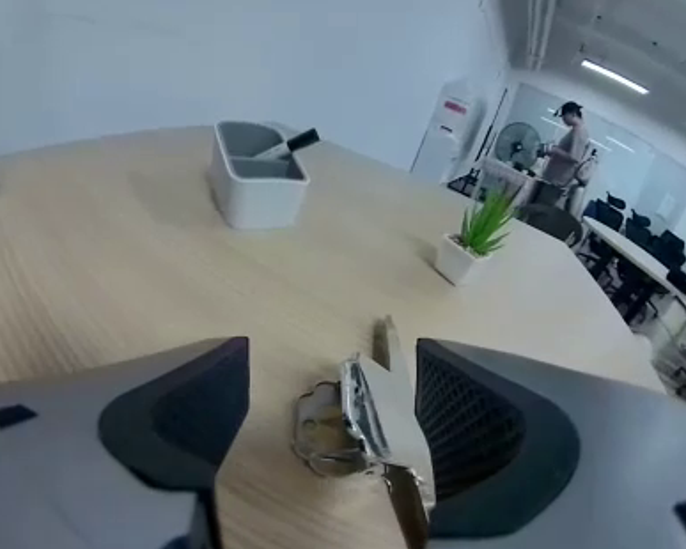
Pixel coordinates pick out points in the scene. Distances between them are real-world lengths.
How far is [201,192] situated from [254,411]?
284 millimetres

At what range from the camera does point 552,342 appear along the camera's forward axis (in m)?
0.291

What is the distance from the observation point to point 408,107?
1.608m

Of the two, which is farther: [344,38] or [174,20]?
[344,38]

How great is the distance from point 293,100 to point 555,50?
5.146 meters

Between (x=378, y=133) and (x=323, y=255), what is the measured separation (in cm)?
148.8

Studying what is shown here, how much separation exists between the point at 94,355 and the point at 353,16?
129.2 centimetres

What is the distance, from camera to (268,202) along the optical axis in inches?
10.82

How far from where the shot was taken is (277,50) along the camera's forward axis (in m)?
0.660

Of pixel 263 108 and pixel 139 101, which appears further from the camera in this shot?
pixel 263 108

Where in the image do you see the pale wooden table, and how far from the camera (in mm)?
(80,236), 187 mm

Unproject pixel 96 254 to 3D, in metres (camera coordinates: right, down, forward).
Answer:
(-0.214, -0.006, 0.184)

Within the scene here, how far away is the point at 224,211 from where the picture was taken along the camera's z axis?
282 mm

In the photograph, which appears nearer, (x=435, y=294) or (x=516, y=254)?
(x=435, y=294)

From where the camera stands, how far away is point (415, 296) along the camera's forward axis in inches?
11.47

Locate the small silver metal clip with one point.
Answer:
(362, 427)

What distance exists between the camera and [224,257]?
243 millimetres

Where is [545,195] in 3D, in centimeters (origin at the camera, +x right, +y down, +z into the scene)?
(224.6, -75.2, 250.2)

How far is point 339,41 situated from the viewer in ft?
2.680
